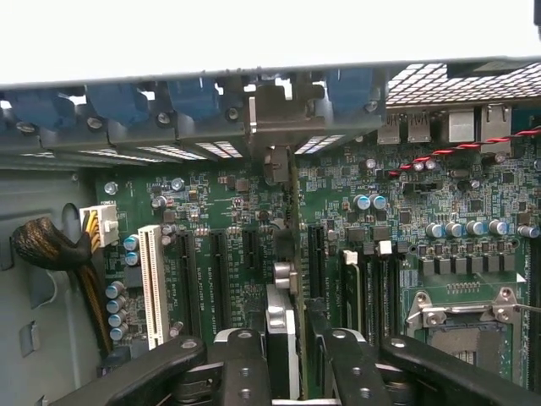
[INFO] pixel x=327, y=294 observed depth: 0.214 m
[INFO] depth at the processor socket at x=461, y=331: 0.215 m
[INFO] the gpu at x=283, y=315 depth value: 0.135 m
